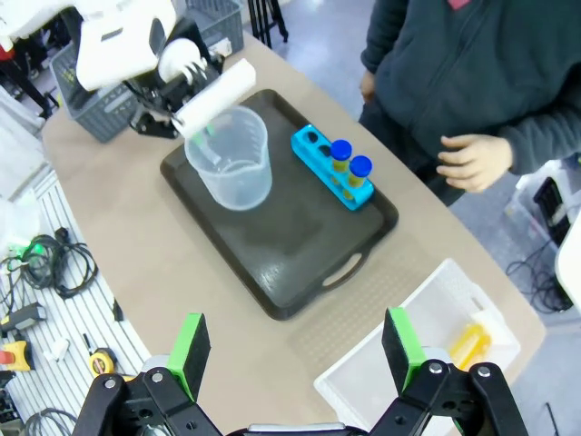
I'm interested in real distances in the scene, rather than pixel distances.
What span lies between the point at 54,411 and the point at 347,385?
746 mm

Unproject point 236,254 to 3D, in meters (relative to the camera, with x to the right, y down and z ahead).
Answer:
(-0.096, 0.053, 0.574)

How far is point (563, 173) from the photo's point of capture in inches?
50.76

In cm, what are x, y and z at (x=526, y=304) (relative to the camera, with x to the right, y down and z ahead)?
(45.7, 15.6, 51.4)

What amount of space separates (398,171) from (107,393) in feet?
2.01

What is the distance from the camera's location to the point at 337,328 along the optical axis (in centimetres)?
53.1

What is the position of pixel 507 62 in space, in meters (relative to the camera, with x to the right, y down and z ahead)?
(0.335, -0.251, 0.389)

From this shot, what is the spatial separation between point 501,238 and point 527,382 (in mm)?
780

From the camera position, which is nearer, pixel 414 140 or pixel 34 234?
pixel 414 140

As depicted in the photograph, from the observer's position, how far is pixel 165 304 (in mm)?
555

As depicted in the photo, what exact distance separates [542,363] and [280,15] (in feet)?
7.94

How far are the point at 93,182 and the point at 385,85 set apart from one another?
0.66m

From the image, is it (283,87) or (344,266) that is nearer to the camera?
(344,266)

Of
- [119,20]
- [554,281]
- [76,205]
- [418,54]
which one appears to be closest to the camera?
[119,20]

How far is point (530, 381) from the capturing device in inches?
48.49

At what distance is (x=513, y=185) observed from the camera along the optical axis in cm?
153.1

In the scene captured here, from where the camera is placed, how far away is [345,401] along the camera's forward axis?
0.49 meters

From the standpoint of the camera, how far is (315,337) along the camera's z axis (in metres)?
0.53

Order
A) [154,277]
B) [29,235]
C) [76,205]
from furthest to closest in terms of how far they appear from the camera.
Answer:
[29,235] → [76,205] → [154,277]

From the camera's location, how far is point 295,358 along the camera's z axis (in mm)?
518

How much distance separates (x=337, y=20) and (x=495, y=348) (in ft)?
7.23

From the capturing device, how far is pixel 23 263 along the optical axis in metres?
0.66

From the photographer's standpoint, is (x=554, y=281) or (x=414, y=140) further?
(x=554, y=281)
